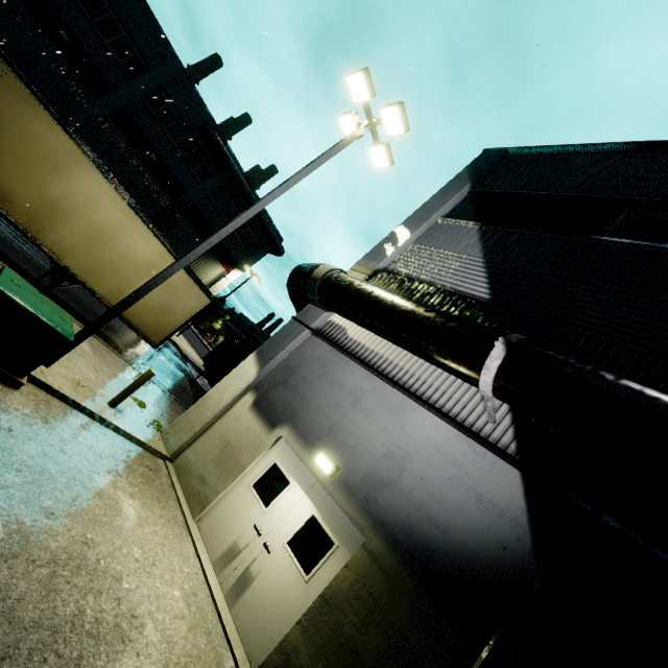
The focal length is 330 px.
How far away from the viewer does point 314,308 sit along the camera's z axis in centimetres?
1025

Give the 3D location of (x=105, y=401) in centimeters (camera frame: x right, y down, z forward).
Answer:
(-538, 159, 788)

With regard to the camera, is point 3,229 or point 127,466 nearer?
point 127,466

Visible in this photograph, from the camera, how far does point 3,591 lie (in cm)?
316

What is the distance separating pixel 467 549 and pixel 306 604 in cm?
271

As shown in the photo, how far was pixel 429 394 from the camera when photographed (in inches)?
273

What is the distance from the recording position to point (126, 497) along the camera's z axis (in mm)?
5926

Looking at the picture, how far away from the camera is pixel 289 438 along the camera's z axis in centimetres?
758

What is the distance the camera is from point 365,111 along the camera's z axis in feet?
29.6

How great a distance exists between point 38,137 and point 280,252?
27519 mm

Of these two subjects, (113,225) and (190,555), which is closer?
(190,555)

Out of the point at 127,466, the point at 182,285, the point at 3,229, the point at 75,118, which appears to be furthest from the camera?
the point at 75,118

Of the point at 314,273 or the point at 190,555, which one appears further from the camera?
the point at 314,273

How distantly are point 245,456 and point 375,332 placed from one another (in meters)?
4.14

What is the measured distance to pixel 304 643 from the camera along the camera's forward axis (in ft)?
16.3

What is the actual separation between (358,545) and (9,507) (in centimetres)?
479

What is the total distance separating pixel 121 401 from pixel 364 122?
955cm

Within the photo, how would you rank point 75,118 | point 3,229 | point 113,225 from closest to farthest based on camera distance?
point 113,225 → point 3,229 → point 75,118

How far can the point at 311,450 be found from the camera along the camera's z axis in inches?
282

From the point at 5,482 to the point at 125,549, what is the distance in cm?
185

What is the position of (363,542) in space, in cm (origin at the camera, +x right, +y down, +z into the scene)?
(50, 347, 556)

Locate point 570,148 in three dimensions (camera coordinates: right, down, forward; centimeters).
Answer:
(760, -596, 1074)

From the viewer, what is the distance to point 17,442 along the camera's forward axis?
15.7ft
